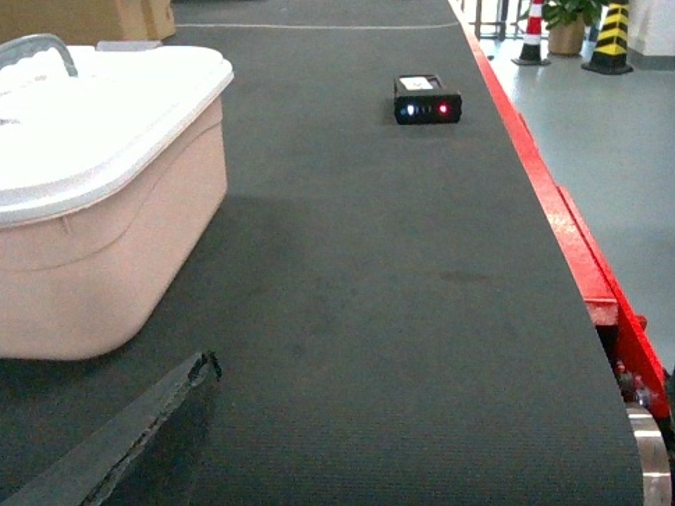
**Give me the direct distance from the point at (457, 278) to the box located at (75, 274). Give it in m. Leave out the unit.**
0.295

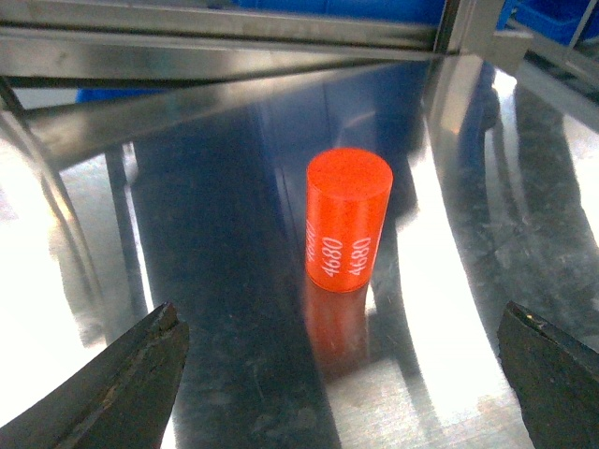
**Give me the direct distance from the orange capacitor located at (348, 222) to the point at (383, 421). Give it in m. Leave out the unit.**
0.108

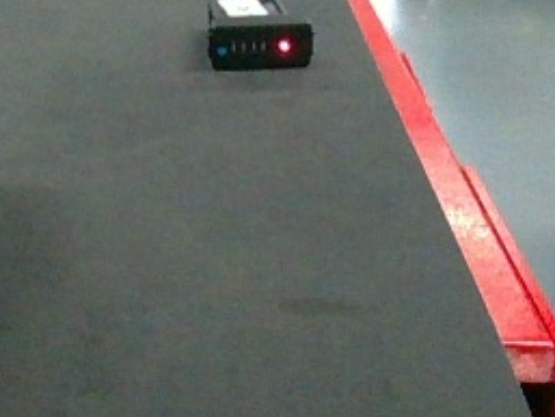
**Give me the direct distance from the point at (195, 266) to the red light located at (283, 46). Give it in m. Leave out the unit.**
0.376

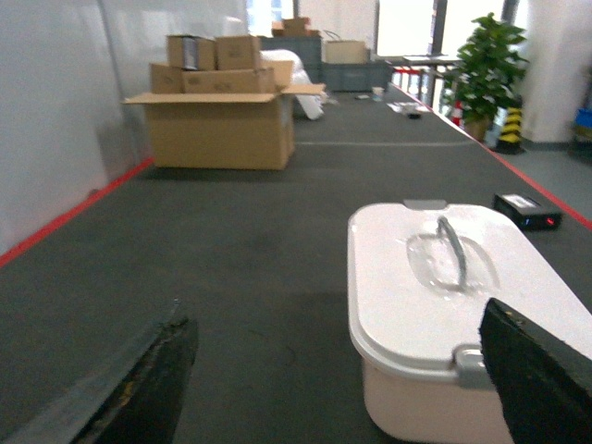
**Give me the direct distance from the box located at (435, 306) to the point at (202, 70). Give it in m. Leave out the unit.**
1.123

